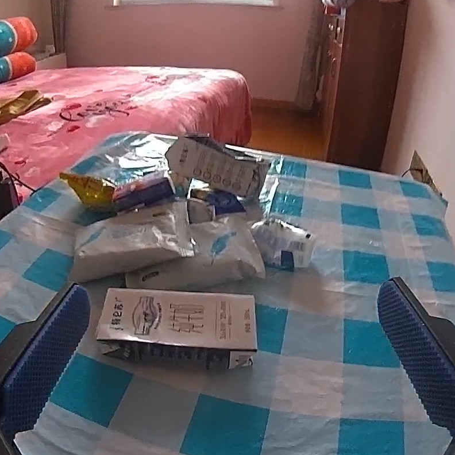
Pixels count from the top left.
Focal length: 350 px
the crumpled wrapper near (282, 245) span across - 71 millimetres
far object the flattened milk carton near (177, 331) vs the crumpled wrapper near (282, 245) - the crumpled wrapper
